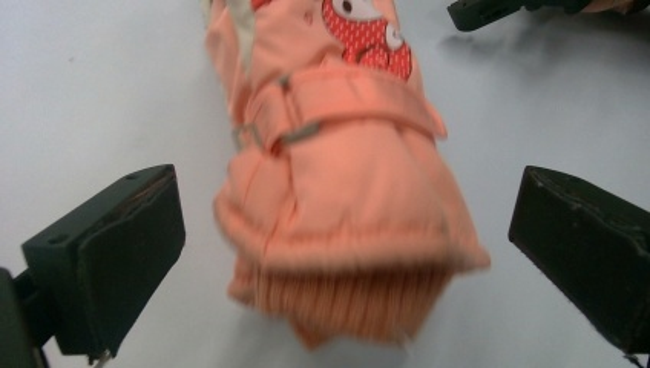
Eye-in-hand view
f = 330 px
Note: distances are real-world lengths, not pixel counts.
- I want to know how far point (469, 118) is from point (575, 223). No need to be exact.
- ~7 inches
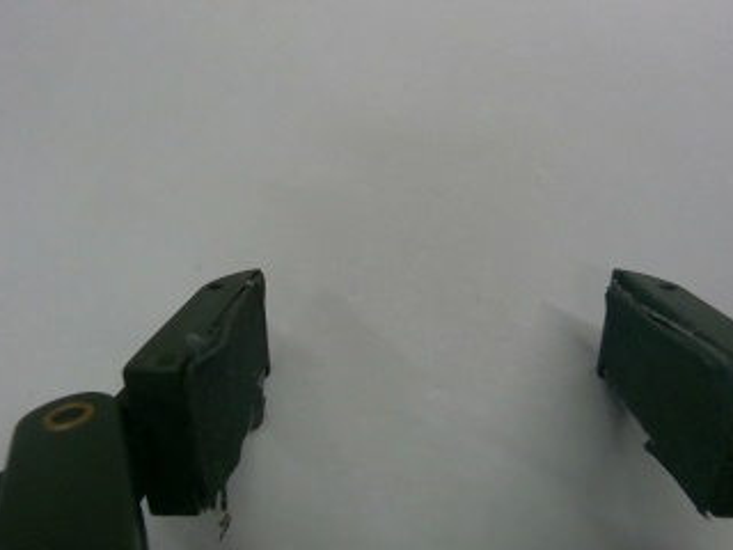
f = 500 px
- I want to know how far point (193, 379) is from point (253, 65). No need to be exact.
- ~5 inches
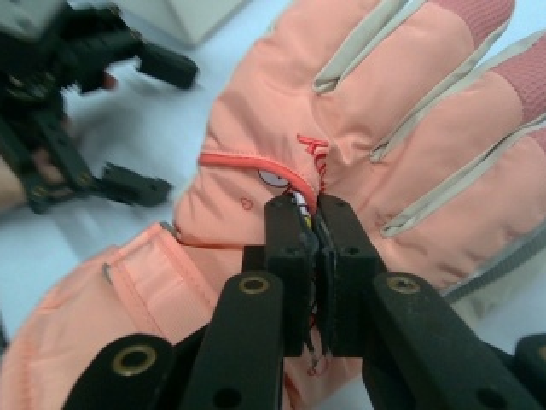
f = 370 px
- I want to know how far point (538, 123) is from point (180, 192). No need to be exact.
- ~7 inches
